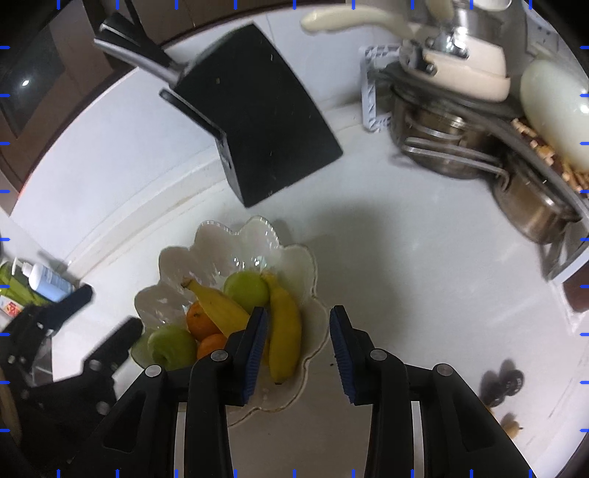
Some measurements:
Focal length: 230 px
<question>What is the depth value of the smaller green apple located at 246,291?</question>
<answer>7.4 inches</answer>
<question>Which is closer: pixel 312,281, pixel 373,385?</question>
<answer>Pixel 373,385</answer>
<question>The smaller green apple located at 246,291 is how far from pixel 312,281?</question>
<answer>2.3 inches</answer>
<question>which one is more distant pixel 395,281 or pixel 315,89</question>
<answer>Pixel 315,89</answer>
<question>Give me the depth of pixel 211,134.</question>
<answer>8.8 inches</answer>
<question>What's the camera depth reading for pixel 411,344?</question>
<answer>7.1 inches</answer>
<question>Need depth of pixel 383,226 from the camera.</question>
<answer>10.0 inches</answer>
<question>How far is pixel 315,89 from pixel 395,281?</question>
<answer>12.8 inches</answer>
